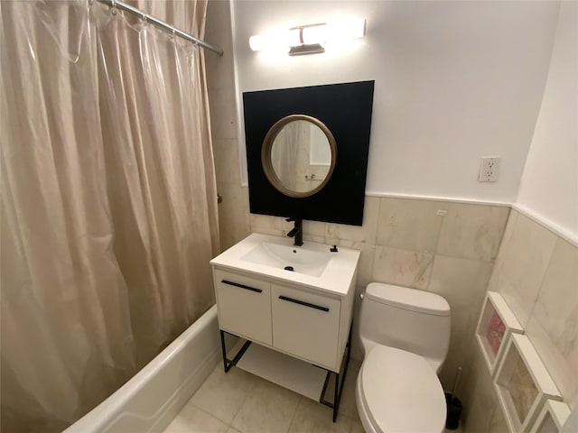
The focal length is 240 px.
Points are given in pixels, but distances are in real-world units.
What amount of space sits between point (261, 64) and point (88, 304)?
4.75 feet

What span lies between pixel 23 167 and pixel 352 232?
1.40m

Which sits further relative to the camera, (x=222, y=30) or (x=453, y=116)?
(x=222, y=30)

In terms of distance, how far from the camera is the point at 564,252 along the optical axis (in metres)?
0.71

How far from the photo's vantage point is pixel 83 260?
0.92 m

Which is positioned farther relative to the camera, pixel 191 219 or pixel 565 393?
pixel 191 219

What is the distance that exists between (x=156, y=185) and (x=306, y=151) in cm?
83

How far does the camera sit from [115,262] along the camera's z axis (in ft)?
3.38

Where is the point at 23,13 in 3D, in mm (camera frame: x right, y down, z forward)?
(-805, -613, 713)

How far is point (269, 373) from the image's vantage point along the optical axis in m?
1.42

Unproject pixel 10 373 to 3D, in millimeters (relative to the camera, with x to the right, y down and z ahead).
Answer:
(-947, 536, 802)

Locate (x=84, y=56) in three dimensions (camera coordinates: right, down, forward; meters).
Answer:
(-0.75, -0.59, 0.87)

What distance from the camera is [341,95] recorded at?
1.19m

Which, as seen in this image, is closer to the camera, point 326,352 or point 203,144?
point 326,352

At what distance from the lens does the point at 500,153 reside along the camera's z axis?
1029mm

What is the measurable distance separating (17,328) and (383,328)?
1.51 meters

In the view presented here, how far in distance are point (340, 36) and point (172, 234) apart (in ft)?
4.28

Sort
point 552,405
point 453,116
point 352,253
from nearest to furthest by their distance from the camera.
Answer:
point 552,405 → point 453,116 → point 352,253

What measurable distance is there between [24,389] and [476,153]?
6.58 ft

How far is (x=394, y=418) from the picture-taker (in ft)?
2.91

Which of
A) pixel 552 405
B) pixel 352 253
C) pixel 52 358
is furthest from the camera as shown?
pixel 352 253

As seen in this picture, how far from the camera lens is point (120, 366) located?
1.15m

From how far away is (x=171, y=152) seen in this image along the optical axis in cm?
122
